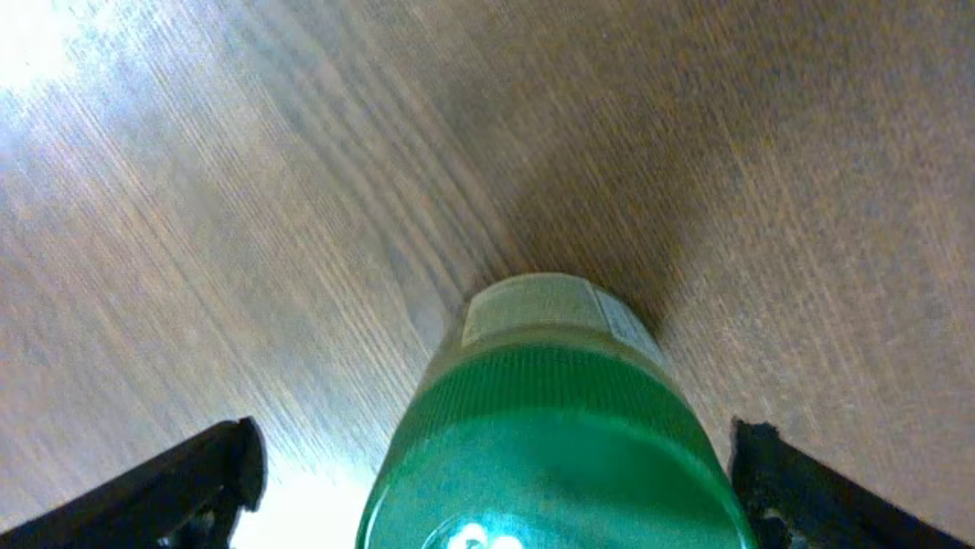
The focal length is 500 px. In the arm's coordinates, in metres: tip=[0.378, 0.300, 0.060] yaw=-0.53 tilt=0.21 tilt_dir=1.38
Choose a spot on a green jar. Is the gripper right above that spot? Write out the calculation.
Green jar: at (550, 455)
Going straight down, the gripper lands at: (482, 454)
Error right in the image ≈ 0.012 m
Error up in the image ≈ 0.009 m
Image right, in the arm's axes = (cos(yaw), sin(yaw)) = (cos(-0.53), sin(-0.53)) = (0.863, -0.506)
Image up, in the arm's axes = (-sin(yaw), cos(yaw)) = (0.506, 0.863)
Move = error right × image right + error up × image up = 0.012 × (0.863, -0.506) + 0.009 × (0.506, 0.863) = (0.015, 0.002) m
Target = tip + move = (0.378, 0.300) + (0.015, 0.002) = (0.393, 0.302) m
Length of the move = √(0.015² + 0.002²) = 0.015 m
Lined up (within 0.02 m)? 0.015 < 0.02, so yes
